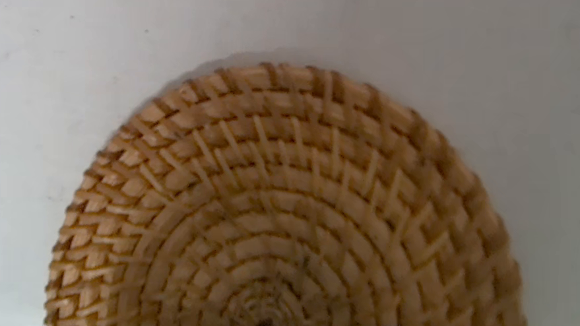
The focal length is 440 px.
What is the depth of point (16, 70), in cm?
10.8
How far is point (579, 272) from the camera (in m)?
0.096
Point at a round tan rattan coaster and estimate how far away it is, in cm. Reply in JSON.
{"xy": [285, 204], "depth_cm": 9.9}
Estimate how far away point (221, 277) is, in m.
0.101
